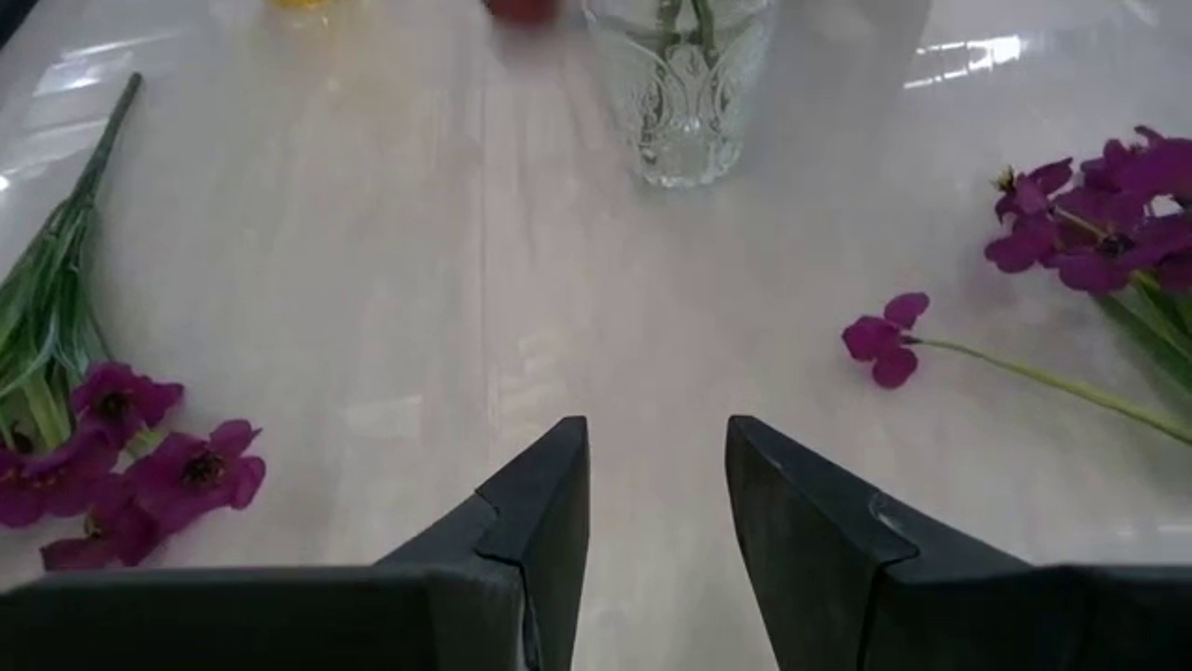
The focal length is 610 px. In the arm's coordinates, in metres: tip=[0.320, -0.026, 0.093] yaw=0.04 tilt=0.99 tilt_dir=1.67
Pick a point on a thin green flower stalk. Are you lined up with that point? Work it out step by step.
Thin green flower stalk: at (51, 342)
Spot straight below the gripper: (668, 584)
Error right in the picture ≈ -0.229 m
Error up in the picture ≈ 0.088 m
Picture right, in the arm's axes = (cos(yaw), sin(yaw)) = (cos(0.04), sin(0.04)) = (0.999, 0.040)
Picture up, in the arm's axes = (-sin(yaw), cos(yaw)) = (-0.040, 0.999)
Move = error right × picture right + error up × picture up = -0.229 × (0.999, 0.040) + 0.088 × (-0.040, 0.999) = (-0.232, 0.079) m
Goal = tip + move = (0.320, -0.026) + (-0.232, 0.079) = (0.088, 0.053) m
Distance to move = √((-0.232)² + 0.079²) = 0.245 m
Lined up (within 0.02 m)? 0.245 ≥ 0.02, so no
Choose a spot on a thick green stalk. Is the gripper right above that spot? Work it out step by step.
Thick green stalk: at (1073, 388)
Spot straight below the gripper: (668, 584)
Error right in the picture ≈ 0.138 m
Error up in the picture ≈ 0.056 m
Picture right, in the arm's axes = (cos(yaw), sin(yaw)) = (cos(0.04), sin(0.04)) = (0.999, 0.040)
Picture up, in the arm's axes = (-sin(yaw), cos(yaw)) = (-0.040, 0.999)
Move = error right × picture right + error up × picture up = 0.138 × (0.999, 0.040) + 0.056 × (-0.040, 0.999) = (0.136, 0.061) m
Goal = tip + move = (0.320, -0.026) + (0.136, 0.061) = (0.456, 0.035) m
Distance to move = √(0.136² + 0.061²) = 0.149 m
Lined up (within 0.02 m)? 0.149 ≥ 0.02, so no
